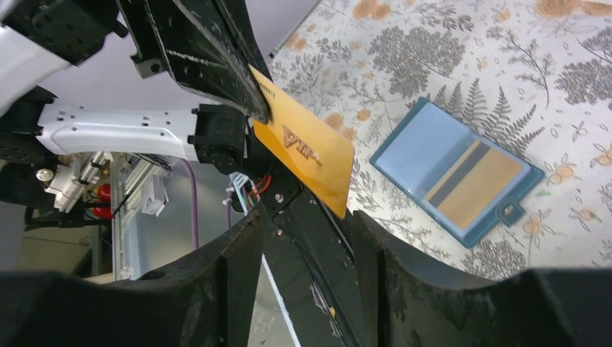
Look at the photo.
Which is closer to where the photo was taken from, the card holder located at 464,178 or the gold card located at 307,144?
The closer one is the gold card.
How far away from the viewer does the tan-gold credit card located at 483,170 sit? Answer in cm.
Maybe 32.4 cm.
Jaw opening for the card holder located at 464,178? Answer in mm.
About 100 mm across.
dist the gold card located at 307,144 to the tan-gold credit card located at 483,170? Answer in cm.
That's roughly 24.9 cm.
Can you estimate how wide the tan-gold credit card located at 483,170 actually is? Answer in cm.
I'd say 5.4 cm.
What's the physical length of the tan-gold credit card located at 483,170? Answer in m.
Estimated 0.087 m.
